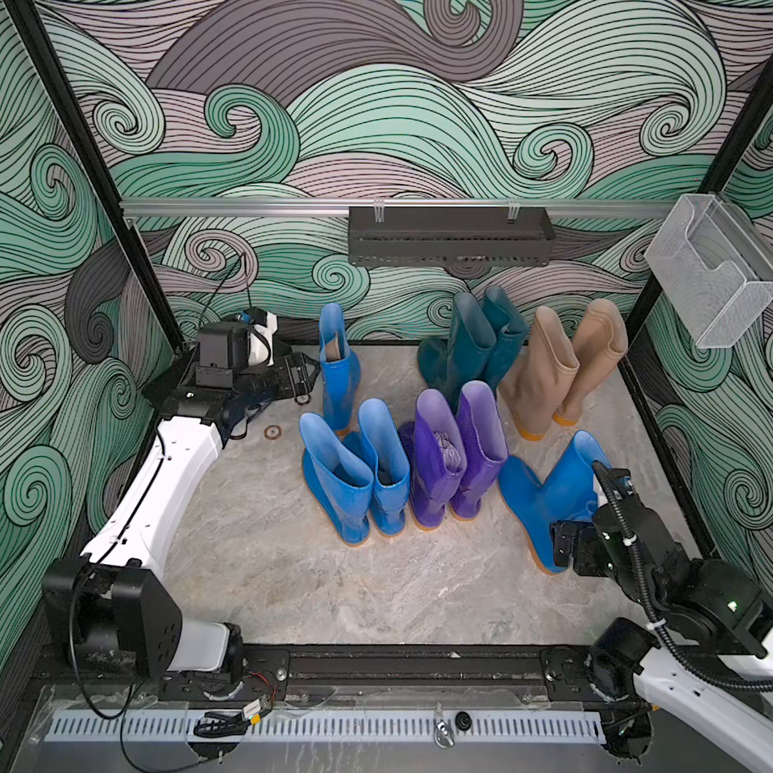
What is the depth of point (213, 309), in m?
1.20
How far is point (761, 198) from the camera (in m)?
0.84
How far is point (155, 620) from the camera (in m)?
0.42
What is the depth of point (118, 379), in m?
1.01
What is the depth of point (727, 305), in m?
0.78
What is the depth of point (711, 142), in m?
0.88
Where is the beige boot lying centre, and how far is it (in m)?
(603, 335), 0.918 m
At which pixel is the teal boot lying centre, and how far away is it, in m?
(509, 335), 0.890 m
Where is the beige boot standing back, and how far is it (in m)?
(533, 388), 0.957 m
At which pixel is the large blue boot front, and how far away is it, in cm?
(391, 487), 67.8 cm
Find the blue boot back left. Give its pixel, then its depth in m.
(341, 487), 0.694 m
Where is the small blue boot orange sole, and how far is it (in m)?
(341, 368), 0.851 m
